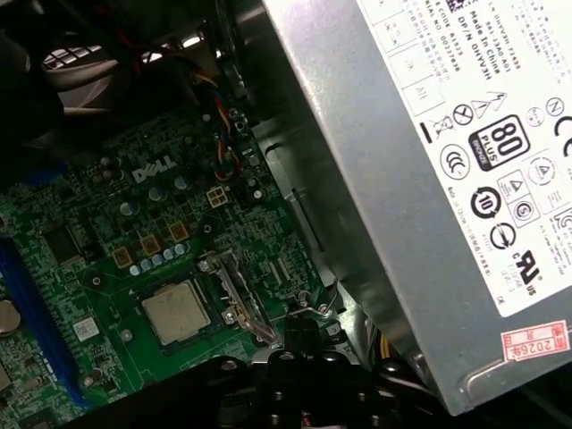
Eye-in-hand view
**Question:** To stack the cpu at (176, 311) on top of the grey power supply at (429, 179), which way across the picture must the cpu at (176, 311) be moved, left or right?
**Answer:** right

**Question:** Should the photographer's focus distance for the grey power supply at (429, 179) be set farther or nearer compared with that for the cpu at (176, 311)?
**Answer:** nearer

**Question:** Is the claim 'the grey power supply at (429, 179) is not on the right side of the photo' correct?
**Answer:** no

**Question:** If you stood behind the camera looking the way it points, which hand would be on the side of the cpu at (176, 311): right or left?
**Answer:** left

